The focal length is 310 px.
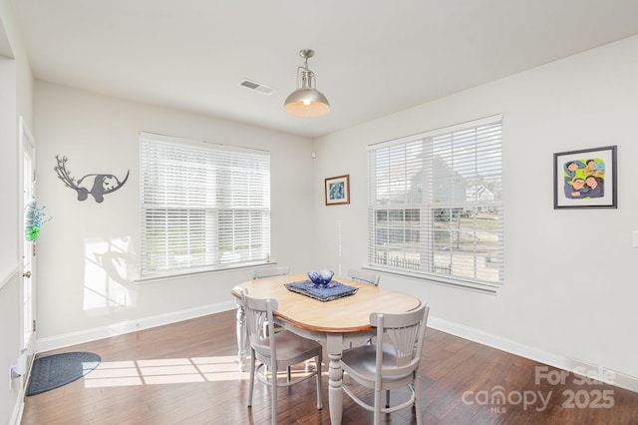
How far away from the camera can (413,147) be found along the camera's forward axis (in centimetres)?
390

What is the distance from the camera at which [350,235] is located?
4.70 meters

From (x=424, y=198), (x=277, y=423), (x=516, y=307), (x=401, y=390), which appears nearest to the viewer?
(x=277, y=423)

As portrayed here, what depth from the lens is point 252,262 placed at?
4.65 metres

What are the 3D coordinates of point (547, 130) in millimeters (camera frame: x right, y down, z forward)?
(2069, -744, 2803)

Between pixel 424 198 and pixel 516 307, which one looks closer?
pixel 516 307

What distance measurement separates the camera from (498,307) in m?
3.13

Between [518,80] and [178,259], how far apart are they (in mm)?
4276

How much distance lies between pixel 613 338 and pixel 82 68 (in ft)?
16.7

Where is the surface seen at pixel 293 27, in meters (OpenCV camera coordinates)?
(-0.18, -1.33, 2.23)

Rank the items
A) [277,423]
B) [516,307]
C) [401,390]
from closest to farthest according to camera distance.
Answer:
[277,423] < [401,390] < [516,307]

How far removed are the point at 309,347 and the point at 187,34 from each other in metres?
2.47

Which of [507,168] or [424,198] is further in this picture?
[424,198]

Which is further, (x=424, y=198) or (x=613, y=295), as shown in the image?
(x=424, y=198)

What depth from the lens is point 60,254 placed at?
126 inches

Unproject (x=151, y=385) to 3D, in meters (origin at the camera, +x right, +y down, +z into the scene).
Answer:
(-1.34, 1.38, 2.47)

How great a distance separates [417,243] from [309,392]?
7.23 ft

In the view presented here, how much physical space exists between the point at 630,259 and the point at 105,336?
496 centimetres

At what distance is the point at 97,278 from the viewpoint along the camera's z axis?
339 centimetres

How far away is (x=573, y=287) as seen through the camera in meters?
2.66

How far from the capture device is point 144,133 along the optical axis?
3707mm

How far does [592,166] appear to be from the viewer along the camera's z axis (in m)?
2.54

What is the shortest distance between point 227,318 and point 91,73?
3.05m
